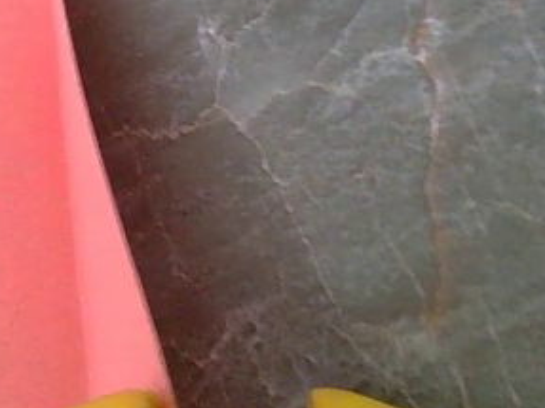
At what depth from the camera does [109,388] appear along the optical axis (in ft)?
0.38

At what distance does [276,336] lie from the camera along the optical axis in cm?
10.6

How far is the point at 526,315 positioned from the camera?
87 millimetres

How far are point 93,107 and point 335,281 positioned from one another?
53mm

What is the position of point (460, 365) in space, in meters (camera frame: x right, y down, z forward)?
(0.022, 0.019, 0.091)

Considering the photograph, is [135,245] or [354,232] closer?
[354,232]

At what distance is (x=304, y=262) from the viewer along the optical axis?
4.04 inches

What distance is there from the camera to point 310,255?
0.10 metres

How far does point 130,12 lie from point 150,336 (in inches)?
2.11

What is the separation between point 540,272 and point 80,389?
0.243 ft

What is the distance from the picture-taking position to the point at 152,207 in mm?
118

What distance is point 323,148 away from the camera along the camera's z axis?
0.329 ft

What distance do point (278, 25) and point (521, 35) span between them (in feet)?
0.11

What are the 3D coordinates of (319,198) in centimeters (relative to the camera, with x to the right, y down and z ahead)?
(0.6, -0.1, 10.1)

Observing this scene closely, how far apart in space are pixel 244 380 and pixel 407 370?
0.085 feet

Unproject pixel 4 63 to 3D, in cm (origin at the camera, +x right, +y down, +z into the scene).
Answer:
(-4.7, -2.5, 12.7)

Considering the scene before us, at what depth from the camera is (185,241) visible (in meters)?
0.12

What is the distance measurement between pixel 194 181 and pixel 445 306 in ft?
0.14

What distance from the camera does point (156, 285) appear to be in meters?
0.12
